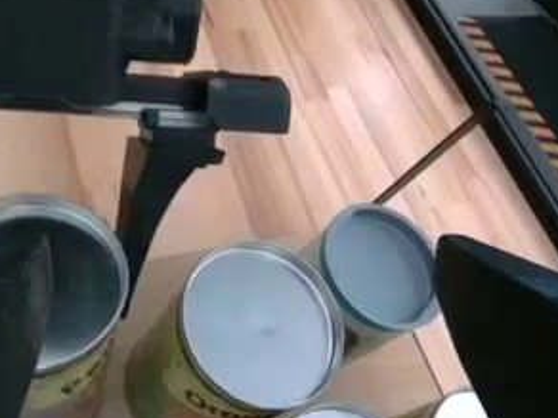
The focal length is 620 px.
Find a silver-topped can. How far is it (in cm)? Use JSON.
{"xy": [371, 254], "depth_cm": 30.2}
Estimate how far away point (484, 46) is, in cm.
220.6
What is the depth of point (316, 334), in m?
0.245
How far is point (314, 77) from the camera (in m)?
0.550
